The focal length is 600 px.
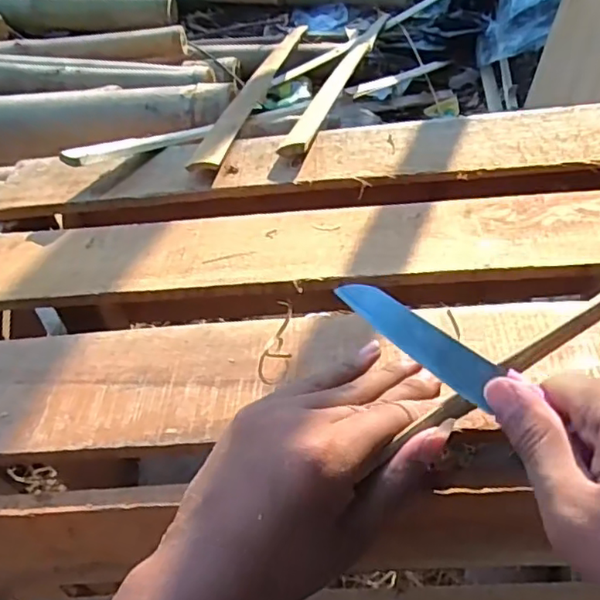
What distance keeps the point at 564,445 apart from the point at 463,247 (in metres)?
0.20

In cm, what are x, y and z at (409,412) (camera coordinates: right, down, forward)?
(4.9, 5.1, 27.1)

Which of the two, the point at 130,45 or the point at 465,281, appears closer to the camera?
the point at 465,281

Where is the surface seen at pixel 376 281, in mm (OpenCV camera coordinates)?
(50, -12, 391)

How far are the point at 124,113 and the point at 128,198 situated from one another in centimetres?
22.9

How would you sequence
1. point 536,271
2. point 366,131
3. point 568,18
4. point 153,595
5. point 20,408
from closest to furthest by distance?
point 153,595 < point 20,408 < point 536,271 < point 366,131 < point 568,18

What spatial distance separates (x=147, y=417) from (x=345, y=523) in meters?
0.13

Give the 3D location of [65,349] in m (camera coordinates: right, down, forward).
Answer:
(-0.143, 0.030, 0.366)

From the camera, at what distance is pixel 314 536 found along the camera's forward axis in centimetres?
25.1

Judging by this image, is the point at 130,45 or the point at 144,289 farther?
the point at 130,45

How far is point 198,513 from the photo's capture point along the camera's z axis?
0.27 m

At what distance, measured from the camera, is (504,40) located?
3.840ft

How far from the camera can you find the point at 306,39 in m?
1.26

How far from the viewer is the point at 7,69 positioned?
1067 millimetres

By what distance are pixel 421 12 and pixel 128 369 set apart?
1.20 m

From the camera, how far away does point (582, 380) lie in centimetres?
24.2

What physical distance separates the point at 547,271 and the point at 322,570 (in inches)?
9.23

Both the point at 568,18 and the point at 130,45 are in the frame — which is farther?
the point at 130,45

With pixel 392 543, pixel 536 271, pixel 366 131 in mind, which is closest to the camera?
pixel 392 543

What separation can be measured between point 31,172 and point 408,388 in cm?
42.1

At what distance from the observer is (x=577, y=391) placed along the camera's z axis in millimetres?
238

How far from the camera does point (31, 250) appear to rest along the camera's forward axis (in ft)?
1.49

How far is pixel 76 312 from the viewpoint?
60.8 centimetres
